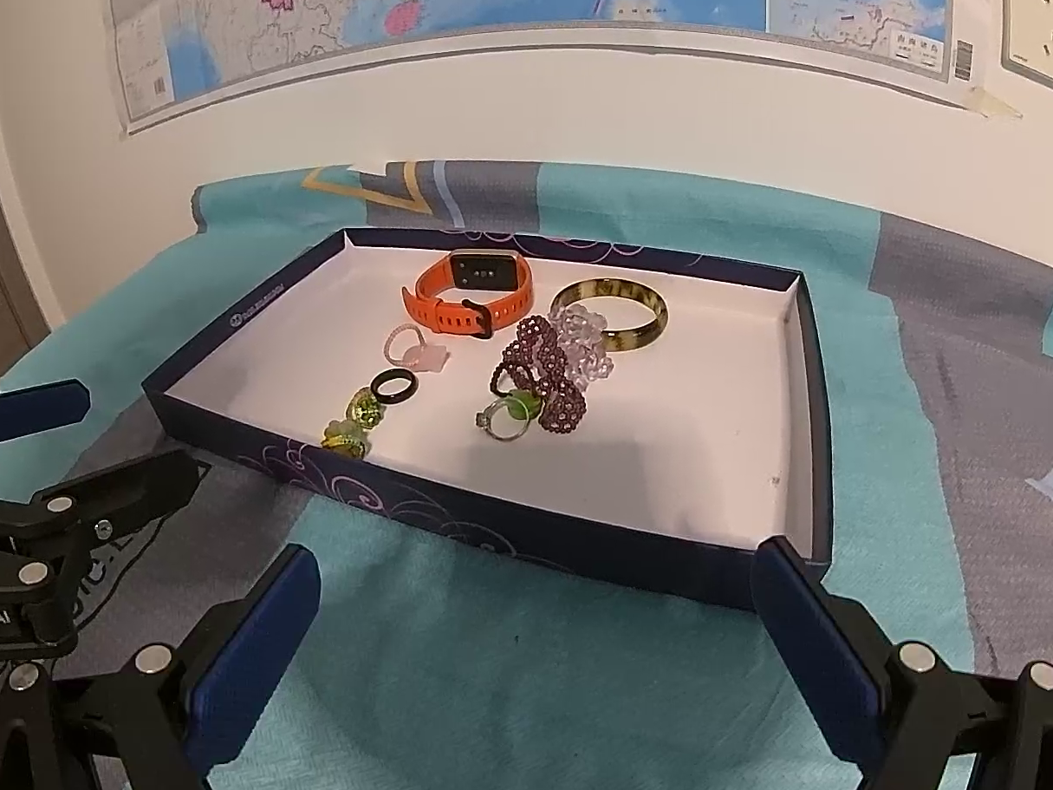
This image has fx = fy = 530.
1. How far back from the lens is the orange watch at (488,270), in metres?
0.304 metres
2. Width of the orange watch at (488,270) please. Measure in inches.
2.8 inches
